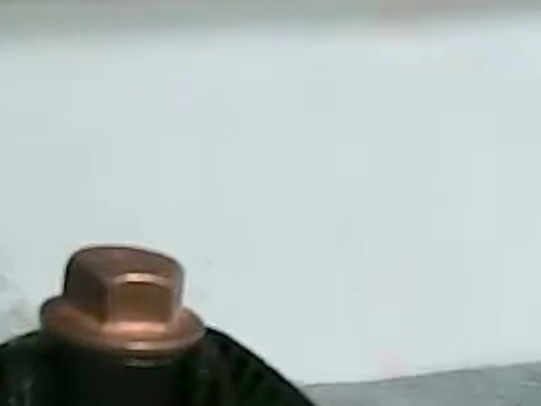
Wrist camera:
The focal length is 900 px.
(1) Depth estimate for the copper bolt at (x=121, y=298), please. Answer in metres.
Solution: Its depth is about 0.111 metres.
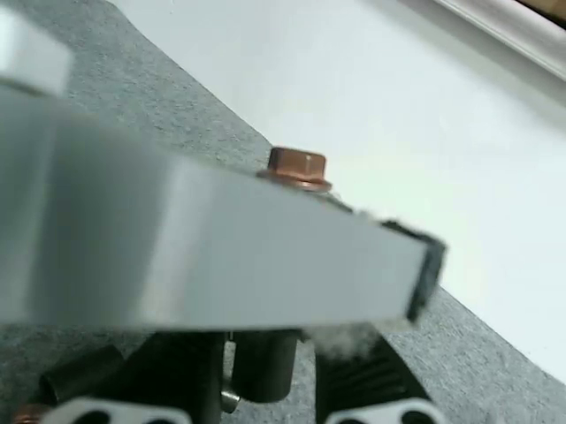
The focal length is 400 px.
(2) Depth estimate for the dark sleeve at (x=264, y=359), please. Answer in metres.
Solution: Its depth is about 0.112 metres.
